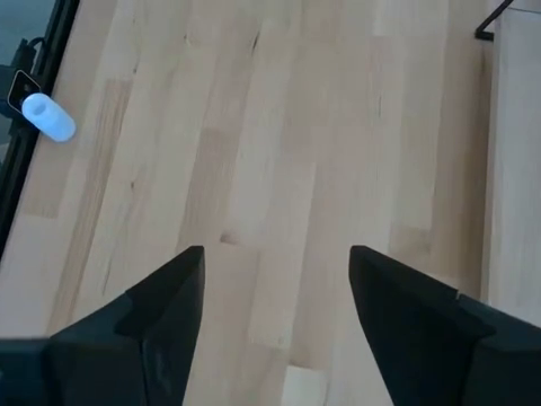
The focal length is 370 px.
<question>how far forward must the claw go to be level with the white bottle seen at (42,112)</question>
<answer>~288 mm</answer>
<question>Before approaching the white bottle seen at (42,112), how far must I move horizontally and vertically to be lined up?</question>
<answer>Left by 215 mm, up by 7 mm</answer>
